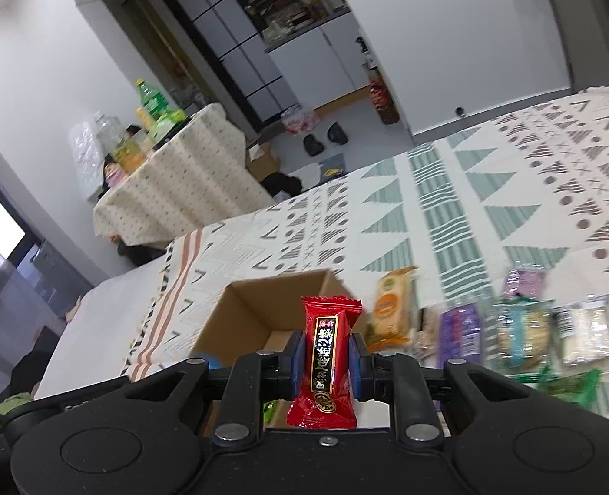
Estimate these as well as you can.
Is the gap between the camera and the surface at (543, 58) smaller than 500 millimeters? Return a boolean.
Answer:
False
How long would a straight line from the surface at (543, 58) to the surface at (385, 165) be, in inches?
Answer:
~50.4 inches
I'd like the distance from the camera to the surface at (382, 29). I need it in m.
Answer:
~1.148 meters
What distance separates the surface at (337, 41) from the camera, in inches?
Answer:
~86.7 inches
